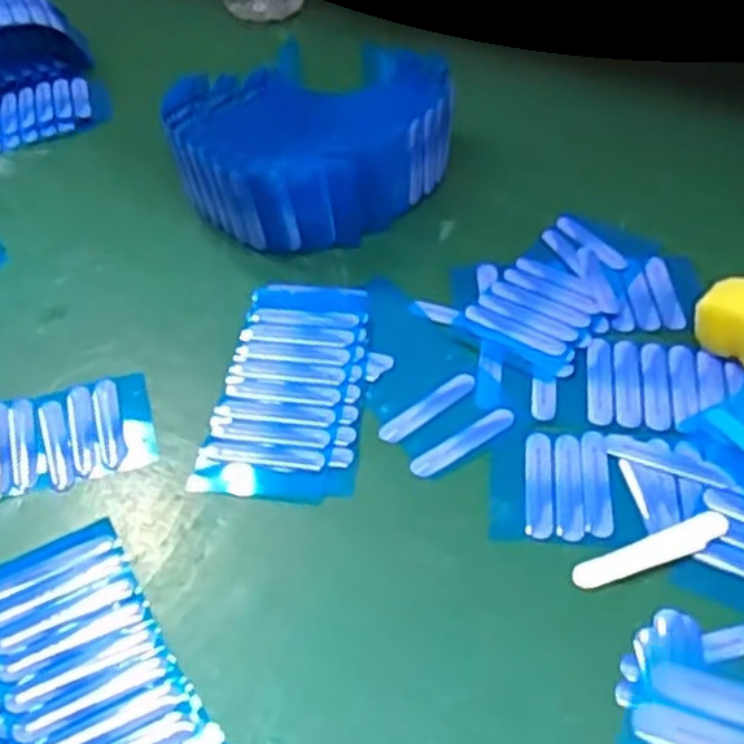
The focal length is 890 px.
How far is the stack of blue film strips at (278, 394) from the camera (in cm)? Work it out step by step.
Endpoints: (332, 288), (265, 498)
True size ≈ 9.9 cm
Size in the image = √((332 − 265)² + (498 − 288)²) = 220 px
Distance = focal length × true size / size in the image = 890 × 9.9 / 220 = 40.0 cm
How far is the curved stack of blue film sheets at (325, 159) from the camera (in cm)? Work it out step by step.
Endpoints: (160, 117), (453, 117)
True size ≈ 15.9 cm
Size in the image = 453 − 160 = 293 px
Distance = focal length × true size / size in the image = 890 × 15.9 / 293 = 48.3 cm
